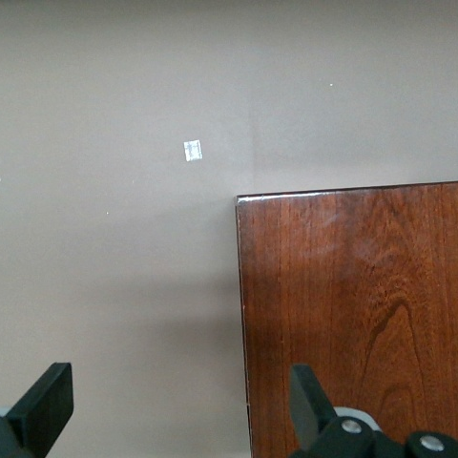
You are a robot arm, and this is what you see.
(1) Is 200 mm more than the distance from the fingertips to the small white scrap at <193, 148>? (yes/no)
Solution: No.
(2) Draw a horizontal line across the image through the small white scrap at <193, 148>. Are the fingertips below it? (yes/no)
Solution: Yes.
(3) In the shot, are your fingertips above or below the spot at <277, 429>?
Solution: Above.
